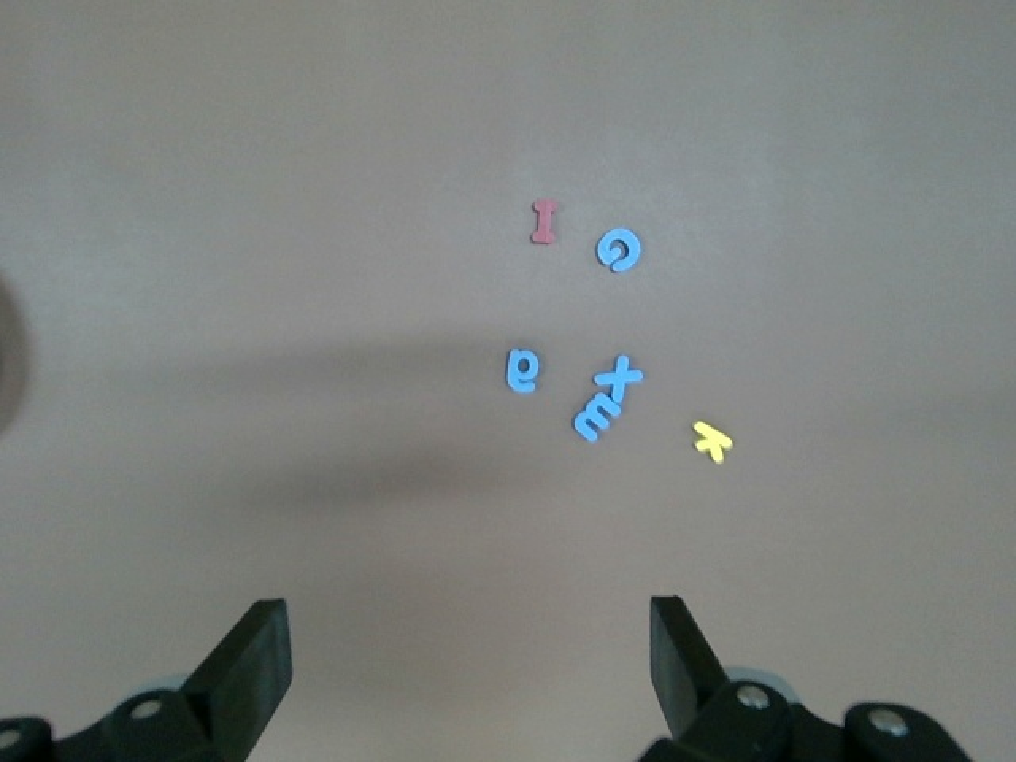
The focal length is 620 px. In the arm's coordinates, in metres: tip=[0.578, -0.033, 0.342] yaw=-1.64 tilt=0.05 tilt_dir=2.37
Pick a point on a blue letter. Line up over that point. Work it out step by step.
Blue letter: pixel (519, 380)
Spot straight below the gripper: (507, 393)
Error right in the picture ≈ 0.010 m
Error up in the picture ≈ 0.011 m
Picture right, in the arm's axes = (cos(yaw), sin(yaw)) = (cos(-1.64), sin(-1.64)) = (-0.069, -0.998)
Picture up, in the arm's axes = (-sin(yaw), cos(yaw)) = (0.998, -0.069)
Move = error right * picture right + error up * picture up = 0.010 * (-0.069, -0.998) + 0.011 * (0.998, -0.069) = (0.010, -0.011) m
Goal = tip + move = (0.578, -0.033) + (0.010, -0.011) = (0.588, -0.044) m
Distance to move = sqrt(0.010^2 + (-0.011)^2) = 0.015 m
Lined up to begin with (within 0.02 m)? 0.015 < 0.02, so yes
